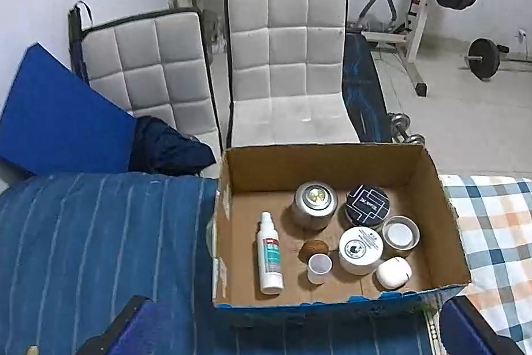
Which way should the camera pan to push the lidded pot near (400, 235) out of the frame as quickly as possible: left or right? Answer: Left
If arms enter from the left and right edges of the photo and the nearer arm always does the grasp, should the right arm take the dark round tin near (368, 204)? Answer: Yes
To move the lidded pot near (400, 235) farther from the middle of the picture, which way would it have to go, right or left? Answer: Right
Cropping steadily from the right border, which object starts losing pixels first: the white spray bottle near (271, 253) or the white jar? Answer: The white jar
